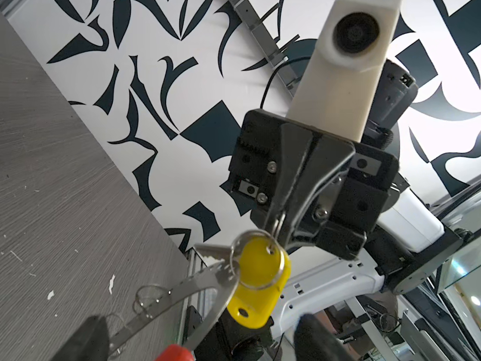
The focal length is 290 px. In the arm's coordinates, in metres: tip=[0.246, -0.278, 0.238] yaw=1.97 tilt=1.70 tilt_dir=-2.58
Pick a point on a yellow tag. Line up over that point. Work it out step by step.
Yellow tag: at (258, 273)
Spot straight below the gripper: (179, 345)
Offset right in the image ≈ 0.015 m
Offset up in the image ≈ 0.028 m
Image right, in the arm's axes = (cos(yaw), sin(yaw)) = (cos(1.97), sin(1.97)) = (-0.389, 0.921)
Image up, in the arm's axes = (-sin(yaw), cos(yaw)) = (-0.921, -0.389)
Move = offset right · image right + offset up · image up = 0.015 · (-0.389, 0.921) + 0.028 · (-0.921, -0.389) = (-0.032, 0.003) m
New position = tip + move = (0.246, -0.278) + (-0.032, 0.003) = (0.214, -0.275) m
Length of the move = √((-0.032)² + 0.003²) = 0.032 m
Lined up before moving (within 0.02 m)? 0.032 ≥ 0.02, so no
